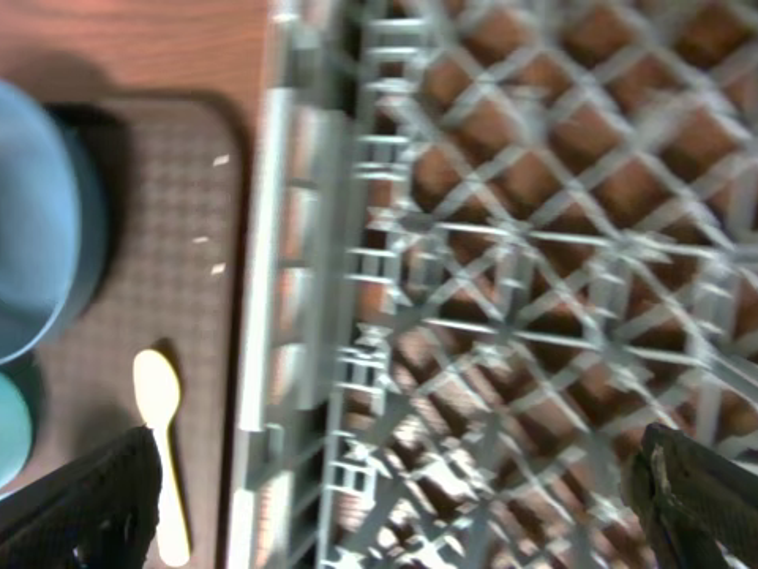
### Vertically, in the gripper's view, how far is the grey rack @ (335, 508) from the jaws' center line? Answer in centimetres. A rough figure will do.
20 cm down in the tool frame.

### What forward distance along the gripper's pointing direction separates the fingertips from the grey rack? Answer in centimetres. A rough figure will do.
Approx. 17 cm.

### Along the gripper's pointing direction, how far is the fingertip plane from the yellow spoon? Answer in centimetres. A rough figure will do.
Approximately 23 cm.

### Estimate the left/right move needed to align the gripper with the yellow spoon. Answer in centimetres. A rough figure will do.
Probably 17 cm left.

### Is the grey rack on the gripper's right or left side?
Hmm, left.

